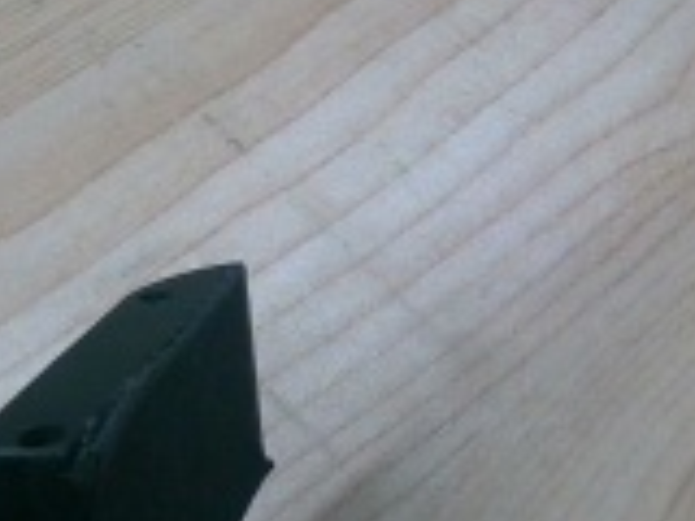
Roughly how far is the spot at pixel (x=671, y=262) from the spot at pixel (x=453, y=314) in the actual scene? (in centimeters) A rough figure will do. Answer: Estimated: 3 cm.
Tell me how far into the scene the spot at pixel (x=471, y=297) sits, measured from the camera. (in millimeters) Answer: 129 mm from the camera.
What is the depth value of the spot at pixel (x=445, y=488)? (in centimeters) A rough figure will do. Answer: Maybe 12 cm.
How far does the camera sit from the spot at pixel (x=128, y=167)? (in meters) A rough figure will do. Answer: The depth is 0.15 m.
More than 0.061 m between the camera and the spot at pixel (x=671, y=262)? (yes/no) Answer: Yes.
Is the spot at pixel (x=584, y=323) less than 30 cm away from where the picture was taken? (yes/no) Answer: Yes.
